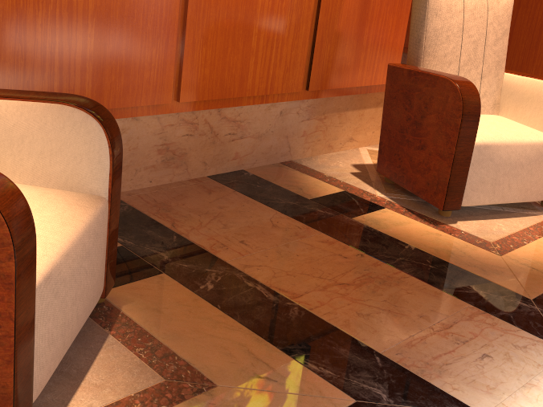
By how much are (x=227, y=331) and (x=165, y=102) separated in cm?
119

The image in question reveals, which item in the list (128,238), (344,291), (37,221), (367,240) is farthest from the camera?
(367,240)

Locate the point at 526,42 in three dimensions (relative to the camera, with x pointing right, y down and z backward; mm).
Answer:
(1965, -1243, -5417)

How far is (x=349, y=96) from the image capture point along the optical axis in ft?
12.4

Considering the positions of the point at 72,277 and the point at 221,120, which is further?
the point at 221,120

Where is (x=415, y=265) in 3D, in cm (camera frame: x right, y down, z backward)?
(52, 22, -261)

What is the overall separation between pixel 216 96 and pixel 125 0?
2.08 ft

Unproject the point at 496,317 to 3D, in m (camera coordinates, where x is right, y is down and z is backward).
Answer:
(0.72, 0.36, -2.31)

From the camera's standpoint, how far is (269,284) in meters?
2.33

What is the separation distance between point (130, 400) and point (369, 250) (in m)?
1.24

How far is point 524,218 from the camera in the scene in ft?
10.6

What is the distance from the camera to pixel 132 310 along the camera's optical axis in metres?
2.08

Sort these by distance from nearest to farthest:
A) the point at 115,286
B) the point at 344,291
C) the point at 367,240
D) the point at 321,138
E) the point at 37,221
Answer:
1. the point at 37,221
2. the point at 115,286
3. the point at 344,291
4. the point at 367,240
5. the point at 321,138

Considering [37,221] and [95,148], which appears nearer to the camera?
[37,221]

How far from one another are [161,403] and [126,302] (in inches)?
18.8

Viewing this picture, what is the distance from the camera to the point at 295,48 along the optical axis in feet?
10.9

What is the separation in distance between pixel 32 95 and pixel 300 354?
3.29 ft

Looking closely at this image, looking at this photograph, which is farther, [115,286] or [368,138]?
[368,138]

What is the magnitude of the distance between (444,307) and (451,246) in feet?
1.76

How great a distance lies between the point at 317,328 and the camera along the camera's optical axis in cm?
211

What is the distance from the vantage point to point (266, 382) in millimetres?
1832

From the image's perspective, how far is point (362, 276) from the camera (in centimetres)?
247

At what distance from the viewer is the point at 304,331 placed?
6.83 feet
